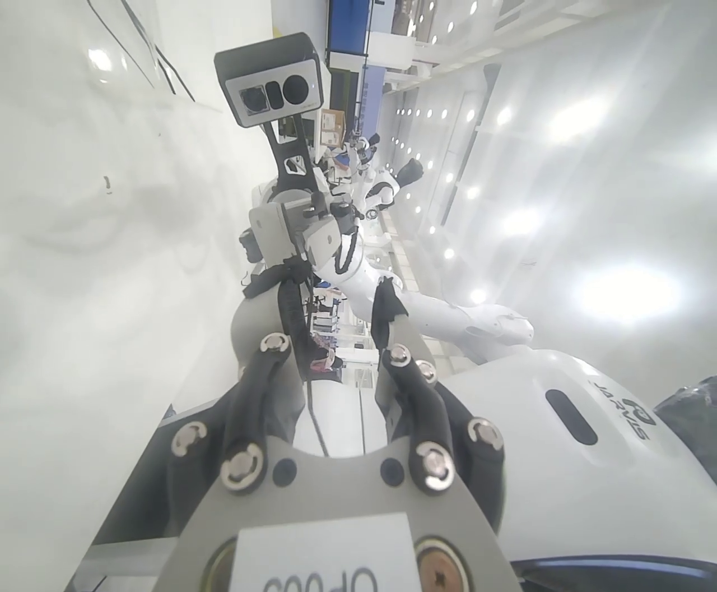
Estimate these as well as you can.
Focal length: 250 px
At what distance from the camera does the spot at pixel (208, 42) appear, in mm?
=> I'd say 285 millimetres.
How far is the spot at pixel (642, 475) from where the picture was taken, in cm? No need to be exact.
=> 26 centimetres from the camera.
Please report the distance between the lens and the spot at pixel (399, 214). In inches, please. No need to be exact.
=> About 275 inches.
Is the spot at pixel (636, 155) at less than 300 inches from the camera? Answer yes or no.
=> yes
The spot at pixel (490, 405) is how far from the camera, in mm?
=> Close to 358 millimetres.
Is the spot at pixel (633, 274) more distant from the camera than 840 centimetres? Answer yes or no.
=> no
